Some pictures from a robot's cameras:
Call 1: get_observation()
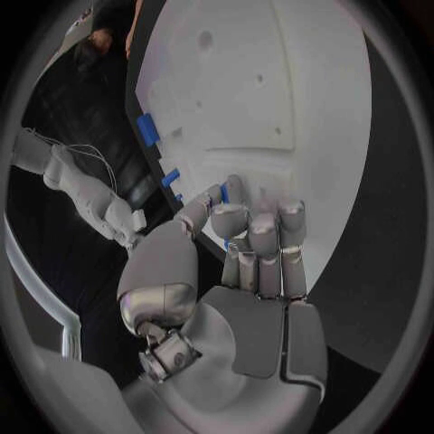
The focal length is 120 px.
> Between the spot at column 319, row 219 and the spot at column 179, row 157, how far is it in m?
0.219m
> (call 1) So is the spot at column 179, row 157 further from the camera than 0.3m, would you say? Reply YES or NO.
NO
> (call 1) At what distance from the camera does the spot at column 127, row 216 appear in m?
0.298m
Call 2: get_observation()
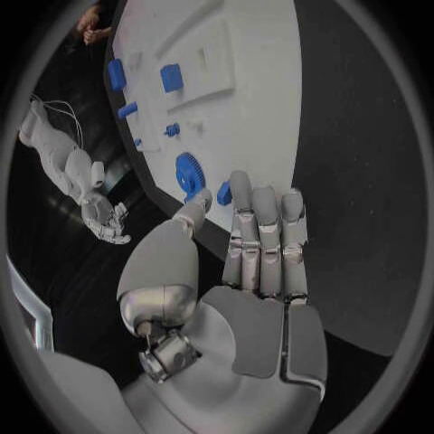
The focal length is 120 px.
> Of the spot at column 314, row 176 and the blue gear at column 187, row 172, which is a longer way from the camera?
the blue gear at column 187, row 172
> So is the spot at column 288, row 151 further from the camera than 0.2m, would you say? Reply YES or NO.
NO
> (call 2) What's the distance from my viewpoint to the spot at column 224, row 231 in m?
0.228m
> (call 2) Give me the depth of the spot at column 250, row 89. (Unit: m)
0.074m
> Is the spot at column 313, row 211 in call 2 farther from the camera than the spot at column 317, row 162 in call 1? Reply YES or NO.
YES
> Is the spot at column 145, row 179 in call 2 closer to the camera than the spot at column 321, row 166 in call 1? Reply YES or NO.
NO
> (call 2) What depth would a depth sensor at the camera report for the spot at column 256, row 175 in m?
0.118m
